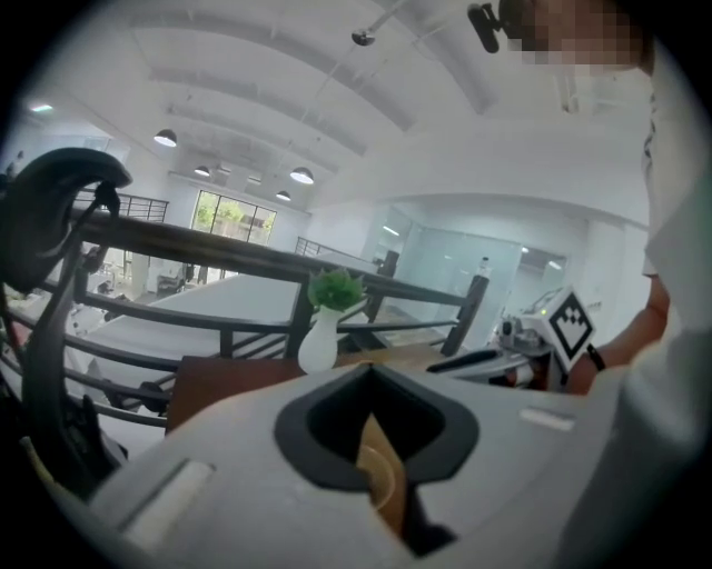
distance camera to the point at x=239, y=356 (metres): 1.74
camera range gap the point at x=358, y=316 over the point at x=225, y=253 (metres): 2.37
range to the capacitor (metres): not in view
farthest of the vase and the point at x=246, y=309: point at x=246, y=309
